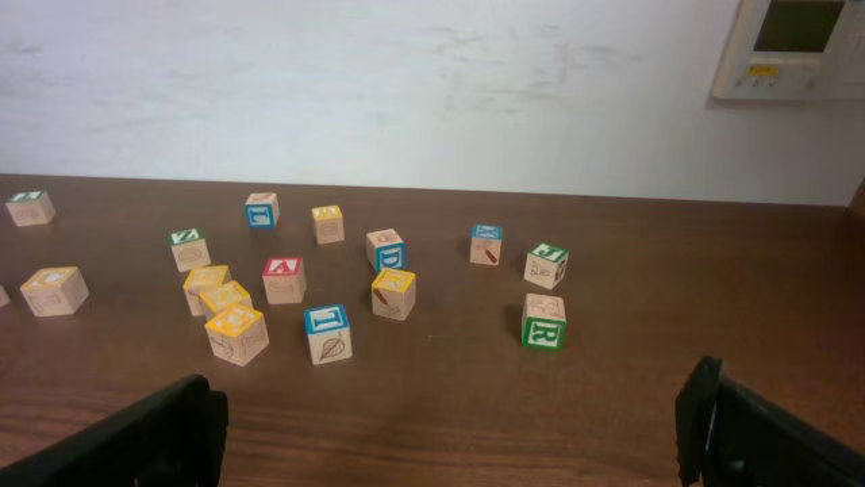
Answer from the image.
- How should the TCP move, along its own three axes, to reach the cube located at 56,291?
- left by 31.2 centimetres / down by 11.6 centimetres / forward by 23.8 centimetres
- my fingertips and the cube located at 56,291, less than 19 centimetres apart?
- no
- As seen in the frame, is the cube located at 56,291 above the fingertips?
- yes
